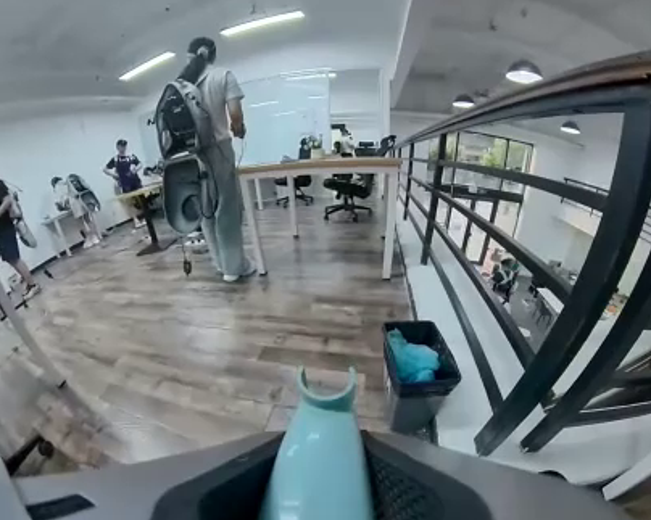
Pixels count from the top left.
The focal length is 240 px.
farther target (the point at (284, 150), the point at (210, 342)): The point at (284, 150)
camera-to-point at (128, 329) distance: 4.2 feet
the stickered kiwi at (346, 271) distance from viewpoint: No stickered kiwi visible
